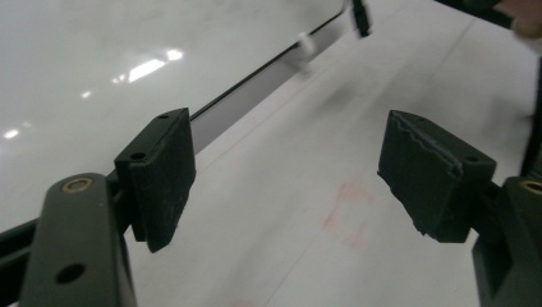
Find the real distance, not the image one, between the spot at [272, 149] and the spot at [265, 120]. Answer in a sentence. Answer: The distance is about 1.2 in.
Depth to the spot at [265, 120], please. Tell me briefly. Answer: Close to 9.6 in.
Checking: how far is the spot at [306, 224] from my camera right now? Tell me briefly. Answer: Roughly 7.6 in.
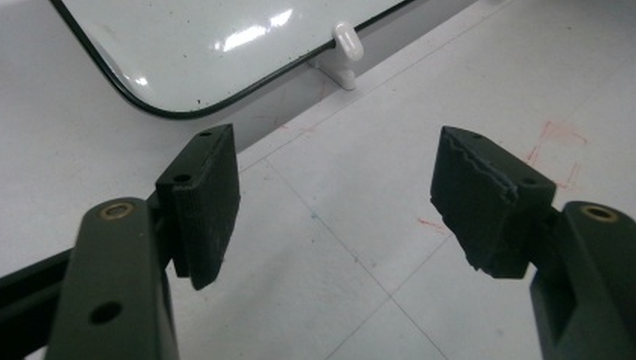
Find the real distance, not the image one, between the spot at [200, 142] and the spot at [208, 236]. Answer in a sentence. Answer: The distance is about 1.2 in.
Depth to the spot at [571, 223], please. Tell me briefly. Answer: Close to 2.7 in.
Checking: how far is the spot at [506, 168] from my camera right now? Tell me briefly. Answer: Roughly 3.2 in.
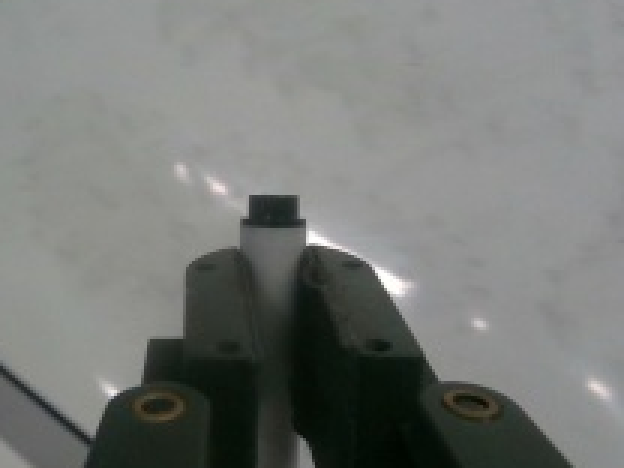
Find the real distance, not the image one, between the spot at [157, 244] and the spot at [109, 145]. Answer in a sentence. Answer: The distance is about 1.7 in.
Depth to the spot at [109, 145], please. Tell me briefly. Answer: Close to 8.8 in.
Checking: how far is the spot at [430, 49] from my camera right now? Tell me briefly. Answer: Roughly 8.2 in.
